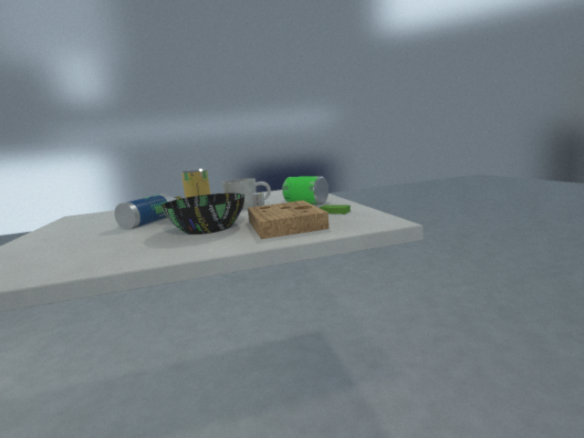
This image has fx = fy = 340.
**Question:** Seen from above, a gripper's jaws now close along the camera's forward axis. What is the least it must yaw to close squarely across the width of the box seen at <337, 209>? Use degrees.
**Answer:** About 32 degrees.

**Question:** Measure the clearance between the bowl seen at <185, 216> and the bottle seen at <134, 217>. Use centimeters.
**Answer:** About 10 cm.

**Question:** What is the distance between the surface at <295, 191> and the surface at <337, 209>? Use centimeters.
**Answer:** About 18 cm.

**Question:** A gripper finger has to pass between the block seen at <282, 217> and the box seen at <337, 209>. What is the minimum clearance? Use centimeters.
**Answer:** About 3 cm.

